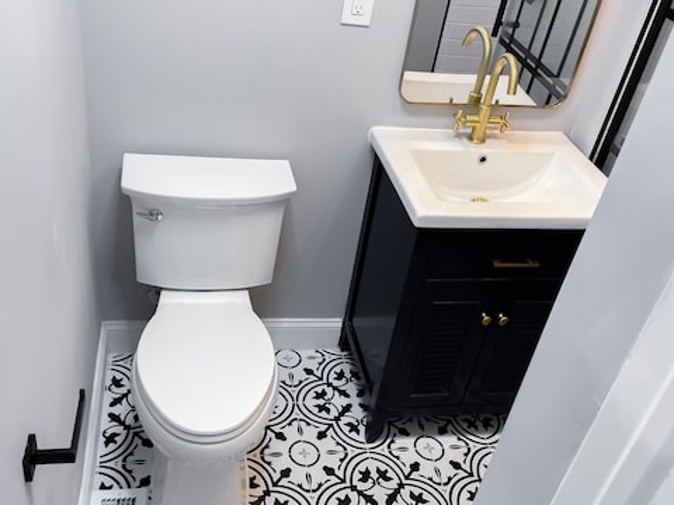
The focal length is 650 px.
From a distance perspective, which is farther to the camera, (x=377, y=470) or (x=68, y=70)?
(x=377, y=470)

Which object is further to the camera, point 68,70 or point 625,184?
point 68,70

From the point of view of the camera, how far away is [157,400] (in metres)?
1.46

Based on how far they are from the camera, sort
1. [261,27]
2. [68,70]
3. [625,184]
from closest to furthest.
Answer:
[625,184] → [68,70] → [261,27]

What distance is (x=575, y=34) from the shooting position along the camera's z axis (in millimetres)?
1905

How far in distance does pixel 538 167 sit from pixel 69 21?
1.34 meters

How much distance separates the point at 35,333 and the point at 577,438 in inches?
34.3

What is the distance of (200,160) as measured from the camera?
180cm

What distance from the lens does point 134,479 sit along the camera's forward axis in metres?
1.79

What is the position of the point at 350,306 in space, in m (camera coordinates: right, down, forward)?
(0.04, 0.18, 2.22)

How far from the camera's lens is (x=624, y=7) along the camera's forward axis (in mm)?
1850

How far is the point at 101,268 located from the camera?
197 centimetres

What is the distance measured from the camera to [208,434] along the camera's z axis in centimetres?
142

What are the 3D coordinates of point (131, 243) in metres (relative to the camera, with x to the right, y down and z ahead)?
(-0.63, -0.03, 1.94)

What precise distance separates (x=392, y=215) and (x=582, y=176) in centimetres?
54

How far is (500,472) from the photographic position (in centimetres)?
77

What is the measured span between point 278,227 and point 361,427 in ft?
2.34

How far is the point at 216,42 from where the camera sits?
167 cm

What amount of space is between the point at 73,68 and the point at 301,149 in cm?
67

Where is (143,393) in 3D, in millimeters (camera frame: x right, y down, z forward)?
(-456, 333, 1497)

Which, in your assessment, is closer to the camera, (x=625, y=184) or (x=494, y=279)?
(x=625, y=184)

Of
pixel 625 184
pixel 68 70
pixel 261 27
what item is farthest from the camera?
pixel 261 27

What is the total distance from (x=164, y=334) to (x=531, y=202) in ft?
3.36
